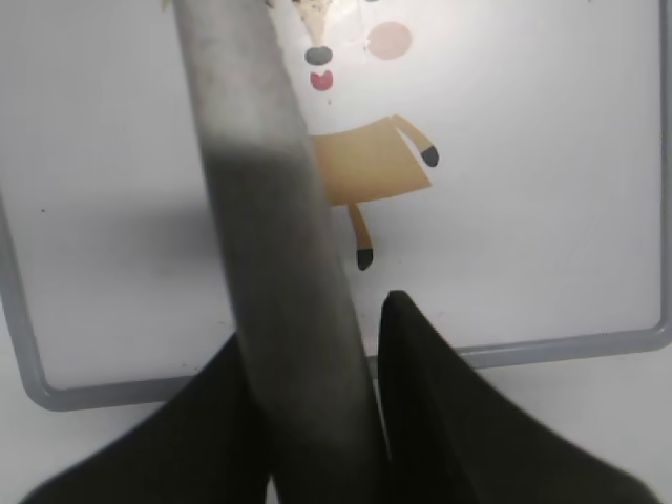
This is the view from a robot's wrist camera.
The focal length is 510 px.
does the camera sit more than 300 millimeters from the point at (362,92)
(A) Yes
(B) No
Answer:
(B)
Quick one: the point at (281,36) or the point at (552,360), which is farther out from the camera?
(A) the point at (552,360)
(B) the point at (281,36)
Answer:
(A)
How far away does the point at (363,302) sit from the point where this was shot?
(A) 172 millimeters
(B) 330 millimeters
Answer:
(A)
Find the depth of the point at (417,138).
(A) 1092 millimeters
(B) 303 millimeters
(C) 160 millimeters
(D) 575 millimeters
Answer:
(C)
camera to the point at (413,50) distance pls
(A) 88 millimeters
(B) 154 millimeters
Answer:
(B)
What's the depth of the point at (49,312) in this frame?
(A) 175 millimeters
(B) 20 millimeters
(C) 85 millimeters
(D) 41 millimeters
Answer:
(A)
